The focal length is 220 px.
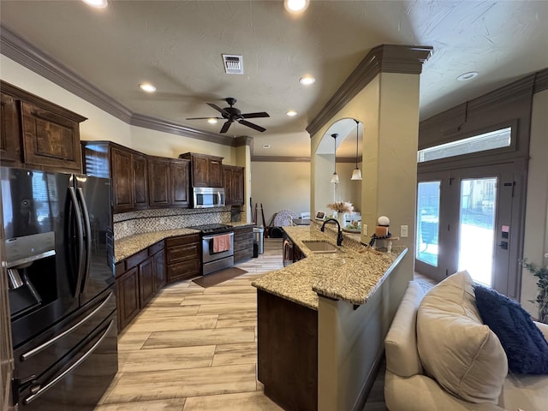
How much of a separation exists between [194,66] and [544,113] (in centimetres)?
396

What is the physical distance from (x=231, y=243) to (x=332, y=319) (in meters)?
3.75

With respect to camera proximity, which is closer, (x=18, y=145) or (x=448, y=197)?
(x=18, y=145)

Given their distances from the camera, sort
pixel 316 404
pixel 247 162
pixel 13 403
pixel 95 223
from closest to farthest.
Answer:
pixel 13 403, pixel 316 404, pixel 95 223, pixel 247 162

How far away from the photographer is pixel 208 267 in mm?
4383

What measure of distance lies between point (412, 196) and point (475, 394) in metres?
1.55

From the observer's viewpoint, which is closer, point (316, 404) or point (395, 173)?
point (316, 404)

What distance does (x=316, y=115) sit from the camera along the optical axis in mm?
3852

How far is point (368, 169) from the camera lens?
2373 mm

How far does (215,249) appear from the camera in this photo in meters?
4.44

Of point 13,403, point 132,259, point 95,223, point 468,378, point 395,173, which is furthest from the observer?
point 132,259

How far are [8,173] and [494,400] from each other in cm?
278

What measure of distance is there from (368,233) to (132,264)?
278 cm

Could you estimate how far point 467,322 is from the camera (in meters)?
1.26

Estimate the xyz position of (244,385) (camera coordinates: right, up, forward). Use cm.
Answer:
(-25, -151, 187)

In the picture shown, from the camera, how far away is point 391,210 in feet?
7.29

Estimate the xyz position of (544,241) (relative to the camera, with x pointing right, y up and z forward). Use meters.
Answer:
(3.11, -0.42, 2.57)

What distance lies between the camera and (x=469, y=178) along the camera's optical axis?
3.51 metres

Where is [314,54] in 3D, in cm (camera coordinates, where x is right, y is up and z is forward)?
(39, 147, 217)

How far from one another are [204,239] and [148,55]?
2976 mm

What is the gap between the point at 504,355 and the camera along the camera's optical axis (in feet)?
3.71

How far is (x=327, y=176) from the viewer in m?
4.45

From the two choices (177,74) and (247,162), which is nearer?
(177,74)
